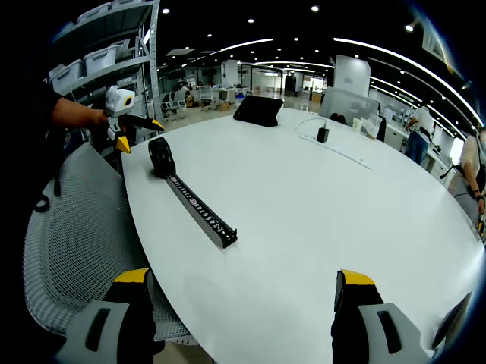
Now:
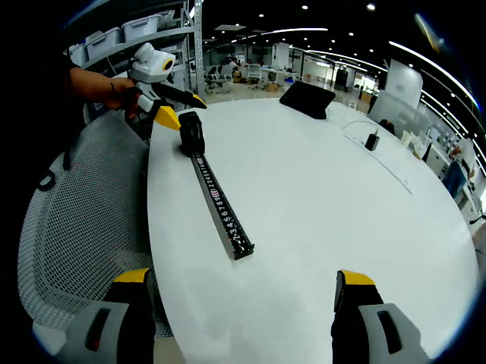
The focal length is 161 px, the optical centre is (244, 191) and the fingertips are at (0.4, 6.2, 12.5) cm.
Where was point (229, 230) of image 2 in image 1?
[213, 225]
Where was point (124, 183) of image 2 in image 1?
[108, 208]
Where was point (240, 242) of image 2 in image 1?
[224, 232]
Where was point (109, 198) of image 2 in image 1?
[98, 219]
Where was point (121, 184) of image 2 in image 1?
[105, 208]
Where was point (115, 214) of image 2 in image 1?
[105, 231]
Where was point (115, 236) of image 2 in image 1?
[110, 249]
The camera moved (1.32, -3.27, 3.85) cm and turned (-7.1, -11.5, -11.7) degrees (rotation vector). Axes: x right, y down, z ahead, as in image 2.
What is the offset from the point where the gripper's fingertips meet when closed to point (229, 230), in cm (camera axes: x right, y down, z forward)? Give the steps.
Same point in image 1: (213, 225)
Lens distortion: small
Corrected for the turn = (213, 225) rotated by (7.1, 11.5, 11.7) degrees = (242, 201)
Disparity in y = 201 - 230 = -29 px
Pixels from centre = 201 - 191 = 10 px
Depth = (focal length * move down - pixels from centre * move ahead) / disparity = (161 * (-3.27) - 10 * 3.85) / (-29) = (-526.47 - 38.5) / (-29) = -564.97 / (-29) = 19.5 cm
Right of the camera = (x - centre x) * depth / focal length = (229 - 244) * 19.5 / 161 = -1.8 cm
Down from the camera = (y - centre y) * depth / focal length = (230 - 191) * 19.5 / 161 = 4.7 cm
Offset = (right, down, depth) - fingertips = (-1.8, 4.7, 19.5) - (0.4, 6.2, 12.5) = (-2.2, -1.5, 7.0) cm
Between the fingers? no
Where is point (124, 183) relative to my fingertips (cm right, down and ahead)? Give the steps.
Same point in image 1: (108, 208)
Lens distortion: too large to triangulate
Estimated depth: about 24.1 cm
Right of the camera: about -22.7 cm
Down from the camera: about -1.5 cm
Offset = (right, down, depth) - fingertips = (-22.7, -1.5, 24.1) - (0.4, 6.2, 12.5) = (-23.1, -7.7, 11.6) cm
Between the fingers? no
